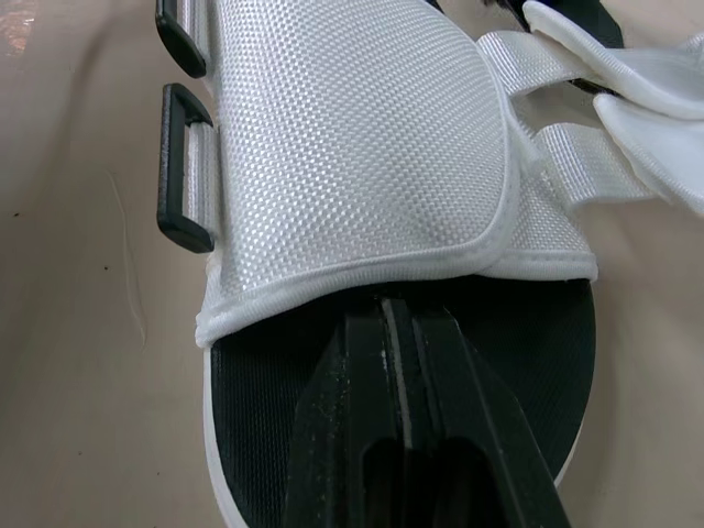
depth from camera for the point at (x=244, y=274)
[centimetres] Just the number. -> 8.0
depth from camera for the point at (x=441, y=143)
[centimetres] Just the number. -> 9.5
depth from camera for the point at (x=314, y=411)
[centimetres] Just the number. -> 6.3
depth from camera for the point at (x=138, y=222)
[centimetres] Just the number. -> 14.1
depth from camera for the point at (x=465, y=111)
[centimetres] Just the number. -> 10.4
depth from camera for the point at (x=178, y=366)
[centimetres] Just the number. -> 11.4
